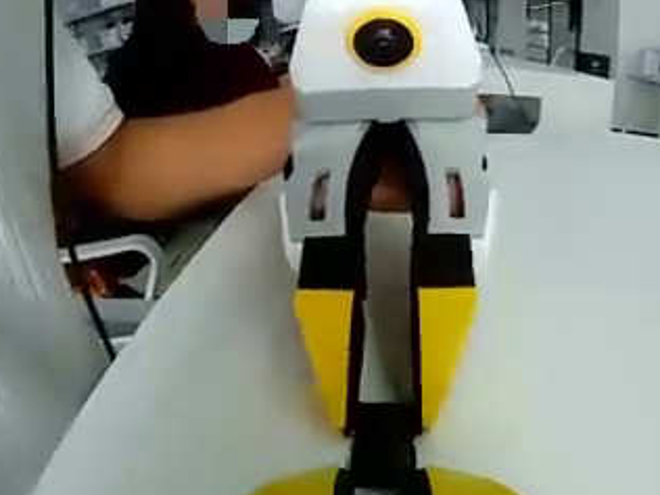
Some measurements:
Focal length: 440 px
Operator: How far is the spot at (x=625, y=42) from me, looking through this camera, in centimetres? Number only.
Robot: 339.4
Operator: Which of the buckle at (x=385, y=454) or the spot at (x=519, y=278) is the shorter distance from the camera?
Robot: buckle at (x=385, y=454)
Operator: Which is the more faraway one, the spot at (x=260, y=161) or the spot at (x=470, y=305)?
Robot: spot at (x=260, y=161)
